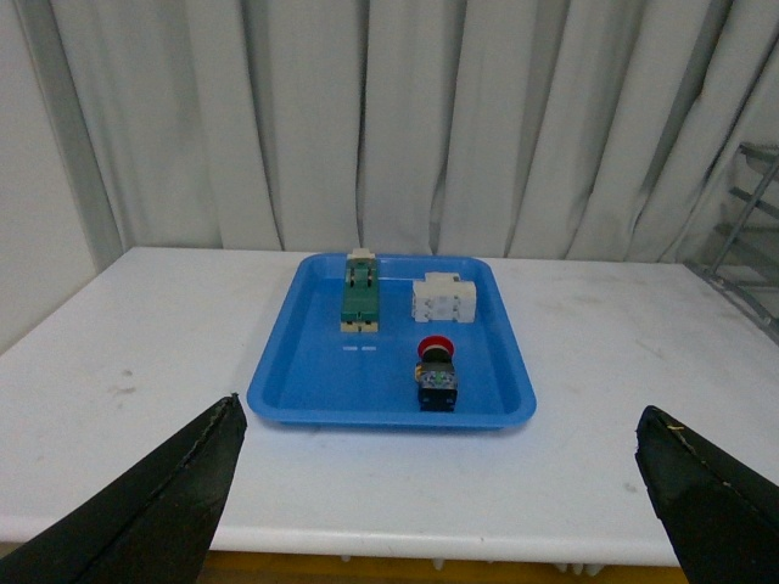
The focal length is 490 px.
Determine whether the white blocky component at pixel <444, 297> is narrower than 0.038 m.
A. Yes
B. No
B. No
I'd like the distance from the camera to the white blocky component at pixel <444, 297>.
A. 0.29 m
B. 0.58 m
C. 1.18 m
B. 0.58 m
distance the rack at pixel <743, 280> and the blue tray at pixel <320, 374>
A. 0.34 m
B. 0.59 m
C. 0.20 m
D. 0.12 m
B. 0.59 m
